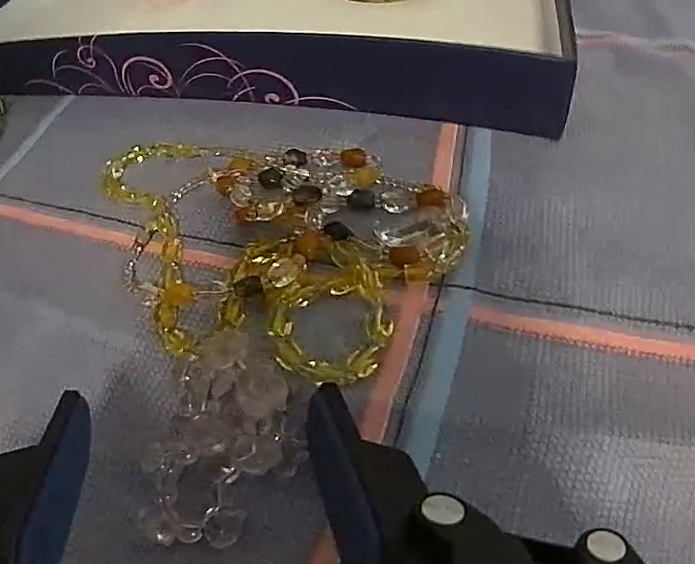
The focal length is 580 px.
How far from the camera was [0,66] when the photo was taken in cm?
21.2

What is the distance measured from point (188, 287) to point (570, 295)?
0.343ft

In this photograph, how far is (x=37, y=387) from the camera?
13.5 cm

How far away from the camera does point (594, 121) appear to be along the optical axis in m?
0.187

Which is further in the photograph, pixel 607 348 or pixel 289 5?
pixel 289 5

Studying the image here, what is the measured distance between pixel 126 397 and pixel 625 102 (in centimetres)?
19.8

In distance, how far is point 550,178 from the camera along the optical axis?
17.1cm

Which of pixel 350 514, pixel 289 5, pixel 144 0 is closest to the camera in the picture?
pixel 350 514

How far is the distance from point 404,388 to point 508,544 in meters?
0.061

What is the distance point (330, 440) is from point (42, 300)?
104 millimetres

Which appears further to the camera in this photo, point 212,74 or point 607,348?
point 212,74

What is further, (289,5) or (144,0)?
(144,0)

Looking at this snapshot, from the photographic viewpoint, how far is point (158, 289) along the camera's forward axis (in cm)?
15.4

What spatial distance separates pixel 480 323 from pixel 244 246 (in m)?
0.069

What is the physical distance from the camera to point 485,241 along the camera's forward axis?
15.8cm

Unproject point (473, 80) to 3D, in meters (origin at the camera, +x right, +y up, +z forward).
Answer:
(0.043, 0.062, 0.173)

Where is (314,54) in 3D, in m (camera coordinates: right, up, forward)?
(-0.008, 0.075, 0.179)

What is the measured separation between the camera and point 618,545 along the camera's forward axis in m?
0.073

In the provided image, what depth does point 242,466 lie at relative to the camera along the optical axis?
123 mm

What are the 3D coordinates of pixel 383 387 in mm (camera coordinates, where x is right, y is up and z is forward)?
(9, -25, 133)

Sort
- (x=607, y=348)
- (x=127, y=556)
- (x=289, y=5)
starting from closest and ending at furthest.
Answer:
1. (x=127, y=556)
2. (x=607, y=348)
3. (x=289, y=5)

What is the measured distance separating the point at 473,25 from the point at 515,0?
37mm

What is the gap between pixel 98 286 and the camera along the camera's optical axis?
15.5cm
